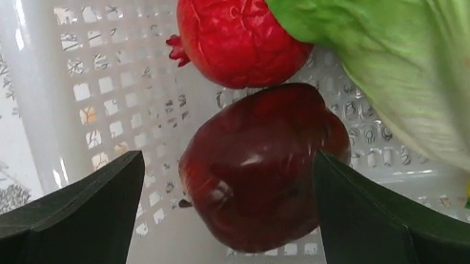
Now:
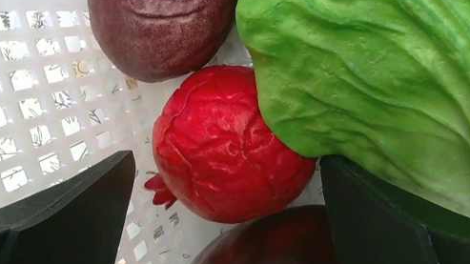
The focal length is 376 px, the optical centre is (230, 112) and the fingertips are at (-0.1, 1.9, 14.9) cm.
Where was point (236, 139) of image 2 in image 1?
[239, 5]
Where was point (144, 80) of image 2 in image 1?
out of view
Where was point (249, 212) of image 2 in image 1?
[237, 72]
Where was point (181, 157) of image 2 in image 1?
[194, 12]
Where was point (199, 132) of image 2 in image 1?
out of view
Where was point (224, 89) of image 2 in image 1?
out of view
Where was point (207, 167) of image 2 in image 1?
[211, 23]
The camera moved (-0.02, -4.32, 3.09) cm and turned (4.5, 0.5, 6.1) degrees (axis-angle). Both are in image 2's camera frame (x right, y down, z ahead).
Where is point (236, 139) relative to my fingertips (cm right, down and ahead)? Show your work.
Match in image 1: (239, 5)
Lens distortion: small
With the camera's turn undone = (239, 5) rotated by (-4.5, -0.5, -6.1) degrees = (226, 36)
Shift in y = 36 - 139 = -103 px
Pixels from centre = 36 - 112 = -76 px
Depth = (focal length * move down - pixels from centre * move ahead) / shift = (376 * (-4.32) - (-76) * 3.09) / (-103) = (-1624.32 - (-234.84)) / (-103) = -1389.48 / (-103) = 13.5 cm
Right of the camera = (x - centre x) * depth / focal length = (236 - 230) * 13.5 / 376 = 0.2 cm
Down from the camera = (y - centre y) * depth / focal length = (139 - 112) * 13.5 / 376 = 1.0 cm
Offset = (right, down, depth) - fingertips = (0.2, 1.0, 13.5) - (-0.1, 1.9, 14.9) = (0.3, -0.9, -1.4) cm
Would closing now pinch that exact spot? maybe
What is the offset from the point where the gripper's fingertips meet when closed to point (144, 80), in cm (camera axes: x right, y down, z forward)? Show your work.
Match in image 1: out of view, so can't triangulate
Depth by eye ≈ 15.4 cm
Right of the camera = (x - centre x) * depth / focal length = (144 - 230) * 15.4 / 376 = -3.5 cm
Down from the camera = (y - centre y) * depth / focal length = (80 - 112) * 15.4 / 376 = -1.3 cm
Offset = (right, down, depth) - fingertips = (-3.5, -1.3, 15.4) - (-0.1, 1.9, 14.9) = (-3.4, -3.2, 0.5) cm
Would closing now pinch that exact spot? no
